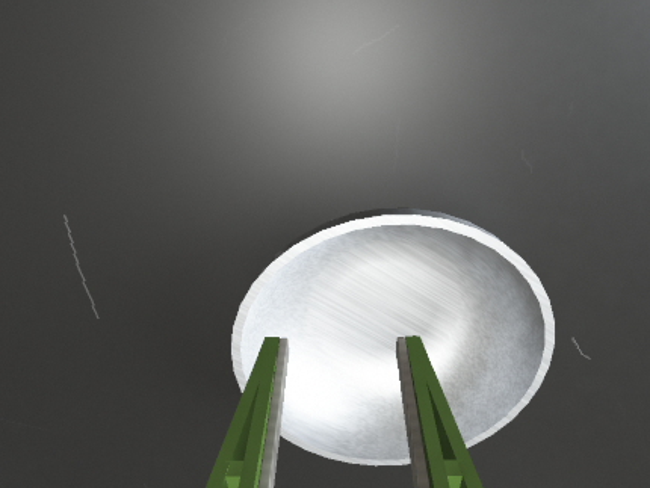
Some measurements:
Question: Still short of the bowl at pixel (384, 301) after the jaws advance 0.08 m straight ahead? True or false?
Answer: False

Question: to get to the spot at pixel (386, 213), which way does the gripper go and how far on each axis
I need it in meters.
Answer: 0.012 m right, 0.013 m up, 0.034 m forward

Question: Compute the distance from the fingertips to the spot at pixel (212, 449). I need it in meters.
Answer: Roughly 0.141 m

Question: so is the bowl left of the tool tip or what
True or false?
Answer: False

